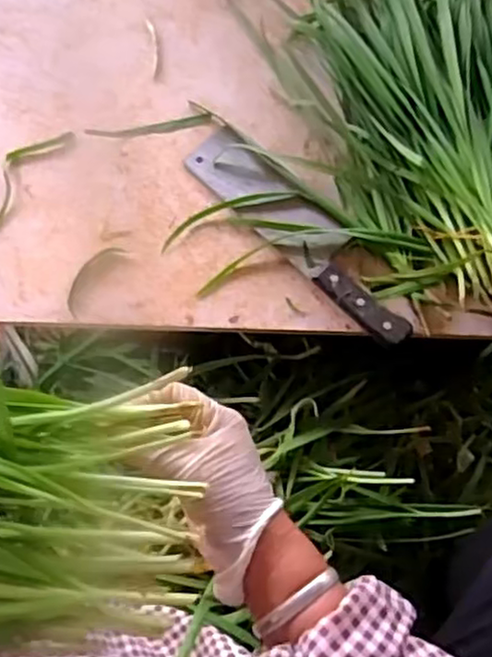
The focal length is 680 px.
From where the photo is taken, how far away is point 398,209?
25.03 inches

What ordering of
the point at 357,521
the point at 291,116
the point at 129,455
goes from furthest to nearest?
the point at 291,116
the point at 357,521
the point at 129,455

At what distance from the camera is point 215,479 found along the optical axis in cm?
41.0

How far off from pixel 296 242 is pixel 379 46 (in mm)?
229

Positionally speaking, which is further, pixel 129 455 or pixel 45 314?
pixel 45 314

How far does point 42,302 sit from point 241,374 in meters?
0.212

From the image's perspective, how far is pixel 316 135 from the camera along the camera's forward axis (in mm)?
676

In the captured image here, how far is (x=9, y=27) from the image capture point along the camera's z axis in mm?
729

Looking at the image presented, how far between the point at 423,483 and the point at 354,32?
463mm

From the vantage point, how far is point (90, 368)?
86.3cm

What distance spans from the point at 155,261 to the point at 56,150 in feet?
0.519

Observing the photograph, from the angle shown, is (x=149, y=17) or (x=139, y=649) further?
(x=149, y=17)

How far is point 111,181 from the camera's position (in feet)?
2.174

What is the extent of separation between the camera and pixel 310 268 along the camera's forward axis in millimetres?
625

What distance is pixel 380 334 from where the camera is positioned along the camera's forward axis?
59.6 cm

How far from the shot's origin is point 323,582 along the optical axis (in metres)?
0.400

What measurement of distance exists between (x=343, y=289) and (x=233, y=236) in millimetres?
117

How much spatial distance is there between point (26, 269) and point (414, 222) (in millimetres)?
363

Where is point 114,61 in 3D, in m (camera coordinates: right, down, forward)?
(-0.136, -0.277, 0.710)

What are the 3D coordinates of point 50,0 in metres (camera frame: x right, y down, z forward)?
(-0.209, -0.352, 0.738)

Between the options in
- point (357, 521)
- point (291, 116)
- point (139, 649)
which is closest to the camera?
point (139, 649)

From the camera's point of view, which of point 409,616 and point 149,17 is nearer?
point 409,616

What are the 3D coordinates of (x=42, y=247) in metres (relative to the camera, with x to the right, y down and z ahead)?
(-0.191, -0.076, 0.643)
